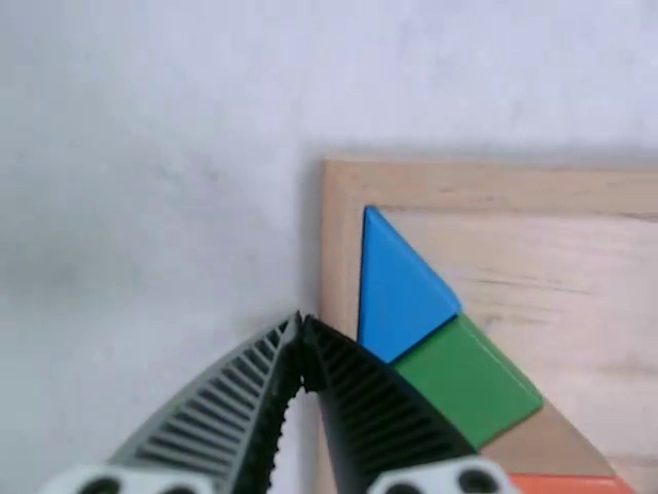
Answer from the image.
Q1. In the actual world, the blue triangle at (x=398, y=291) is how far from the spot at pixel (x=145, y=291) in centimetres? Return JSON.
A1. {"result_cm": 6.4}

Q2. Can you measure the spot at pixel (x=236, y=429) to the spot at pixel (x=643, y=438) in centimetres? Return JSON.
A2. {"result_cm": 12.1}

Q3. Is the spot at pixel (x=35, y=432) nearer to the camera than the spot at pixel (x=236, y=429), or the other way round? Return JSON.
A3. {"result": "spot at pixel (x=236, y=429)"}

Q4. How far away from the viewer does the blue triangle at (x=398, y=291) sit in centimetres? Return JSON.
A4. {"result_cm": 10.9}

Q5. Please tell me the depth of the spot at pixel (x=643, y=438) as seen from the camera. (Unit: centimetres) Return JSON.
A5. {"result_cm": 13.5}

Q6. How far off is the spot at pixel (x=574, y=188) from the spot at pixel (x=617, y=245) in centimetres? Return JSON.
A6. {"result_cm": 2.2}

